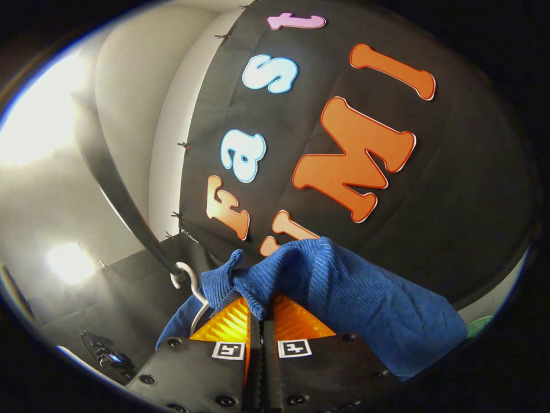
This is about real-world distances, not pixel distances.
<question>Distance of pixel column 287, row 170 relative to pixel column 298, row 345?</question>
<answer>The straight-line distance between pixel column 298, row 345 and pixel column 287, row 170 is 606 mm.</answer>
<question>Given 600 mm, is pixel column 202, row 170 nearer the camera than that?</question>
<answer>no</answer>
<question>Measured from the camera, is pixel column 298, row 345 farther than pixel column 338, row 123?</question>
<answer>no</answer>
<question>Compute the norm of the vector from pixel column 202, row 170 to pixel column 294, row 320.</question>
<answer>The Euclidean distance from pixel column 202, row 170 to pixel column 294, row 320 measures 913 mm.</answer>
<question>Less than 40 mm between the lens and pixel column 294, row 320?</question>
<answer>no</answer>
